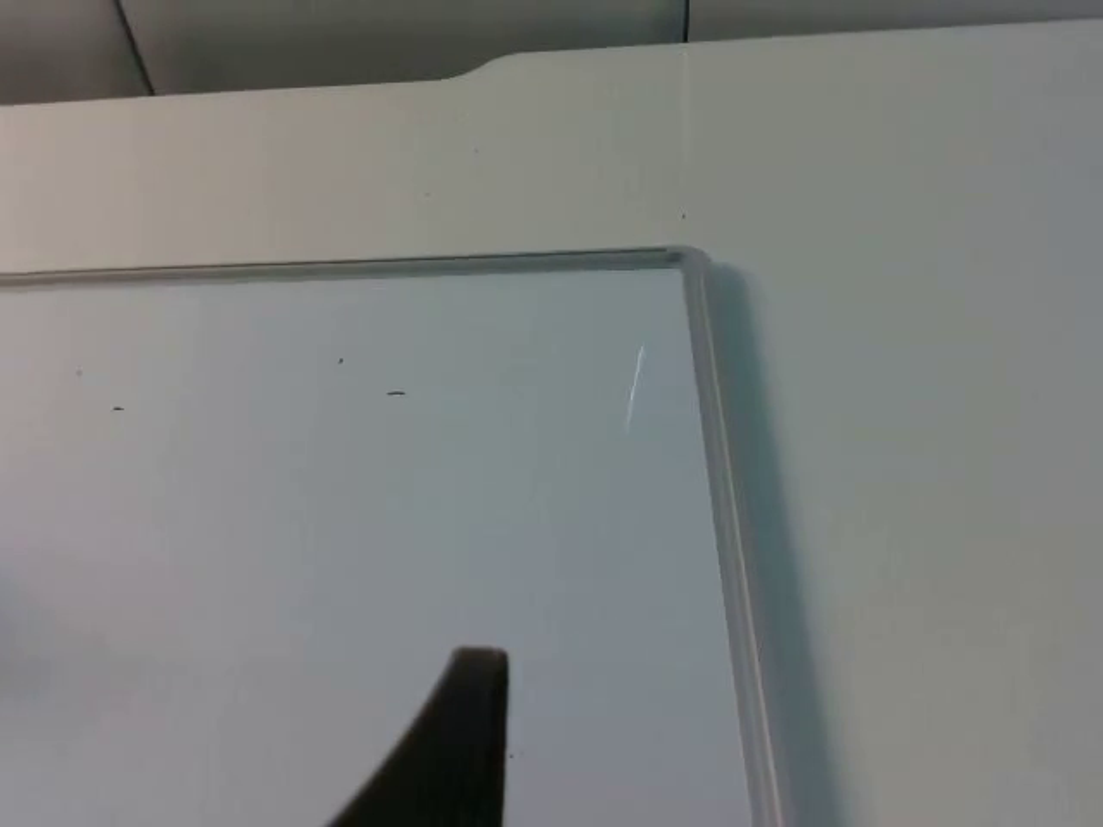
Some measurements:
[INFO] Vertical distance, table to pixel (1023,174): 0 millimetres
